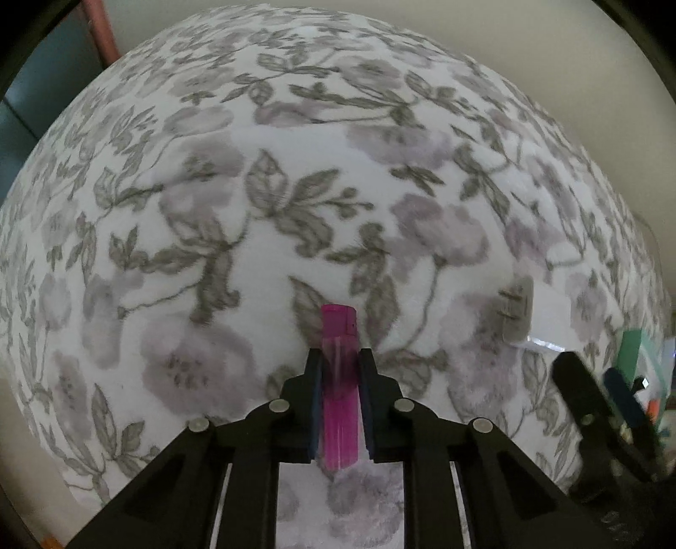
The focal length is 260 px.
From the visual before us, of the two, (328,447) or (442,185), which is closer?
(328,447)

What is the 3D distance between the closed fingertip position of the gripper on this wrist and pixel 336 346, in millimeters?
23

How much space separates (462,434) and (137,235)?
0.197m

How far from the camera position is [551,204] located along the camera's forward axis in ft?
0.511

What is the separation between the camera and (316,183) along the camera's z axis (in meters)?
0.145

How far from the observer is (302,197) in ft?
0.466

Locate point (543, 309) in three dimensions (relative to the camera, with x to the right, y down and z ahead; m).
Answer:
(0.118, 0.011, 0.114)

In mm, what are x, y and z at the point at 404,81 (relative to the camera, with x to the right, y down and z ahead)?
(64, -197, 180)

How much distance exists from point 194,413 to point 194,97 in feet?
0.826

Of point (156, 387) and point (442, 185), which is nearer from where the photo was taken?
point (156, 387)

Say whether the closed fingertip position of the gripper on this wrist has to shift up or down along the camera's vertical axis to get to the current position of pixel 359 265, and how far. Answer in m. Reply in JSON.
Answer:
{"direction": "up", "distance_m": 0.048}

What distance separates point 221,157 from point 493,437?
19.2cm

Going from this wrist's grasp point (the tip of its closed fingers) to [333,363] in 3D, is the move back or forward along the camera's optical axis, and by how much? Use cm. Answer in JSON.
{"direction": "back", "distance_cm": 2.2}

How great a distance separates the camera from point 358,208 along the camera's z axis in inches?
5.67

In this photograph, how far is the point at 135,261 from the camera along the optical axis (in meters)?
0.126

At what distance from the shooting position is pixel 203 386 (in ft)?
0.382

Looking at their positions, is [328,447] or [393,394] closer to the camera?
[393,394]

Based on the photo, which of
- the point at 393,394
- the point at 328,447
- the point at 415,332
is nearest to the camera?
the point at 393,394

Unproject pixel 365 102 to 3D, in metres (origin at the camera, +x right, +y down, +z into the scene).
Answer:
(0.023, -0.150, 0.167)

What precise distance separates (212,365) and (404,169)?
0.538ft

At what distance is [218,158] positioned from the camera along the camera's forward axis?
0.138 metres

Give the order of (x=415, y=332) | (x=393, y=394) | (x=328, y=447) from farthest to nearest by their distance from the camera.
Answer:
(x=415, y=332), (x=328, y=447), (x=393, y=394)

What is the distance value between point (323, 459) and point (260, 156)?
178 mm

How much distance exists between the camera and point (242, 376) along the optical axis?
0.393ft

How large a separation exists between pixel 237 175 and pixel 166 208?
51 millimetres

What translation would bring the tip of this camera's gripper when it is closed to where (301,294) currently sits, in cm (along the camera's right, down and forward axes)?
(-1.7, -3.2, 0.1)

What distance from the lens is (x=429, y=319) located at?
134mm
